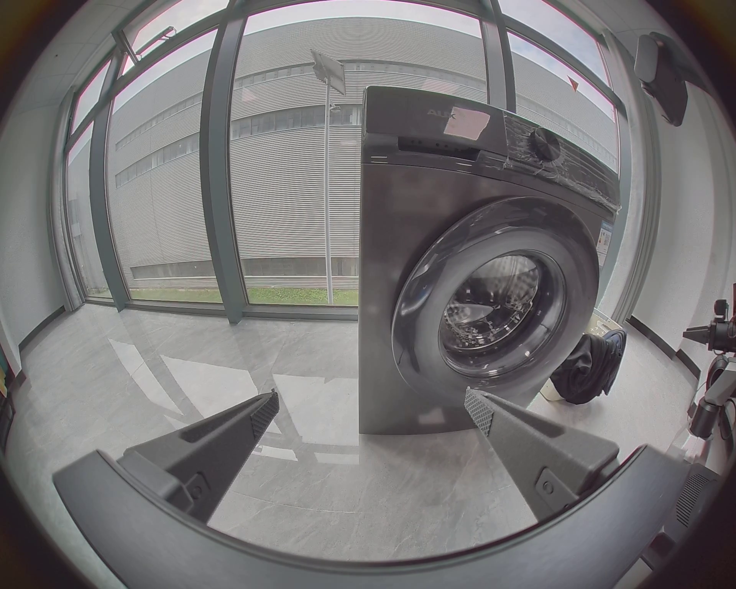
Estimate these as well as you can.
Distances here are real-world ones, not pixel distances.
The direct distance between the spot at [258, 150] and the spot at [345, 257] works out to 74.7 centimetres.
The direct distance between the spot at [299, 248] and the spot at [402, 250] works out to 88.2 centimetres.
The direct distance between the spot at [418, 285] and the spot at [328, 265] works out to 87.0 centimetres.
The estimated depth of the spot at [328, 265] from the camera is 110.1 centimetres.
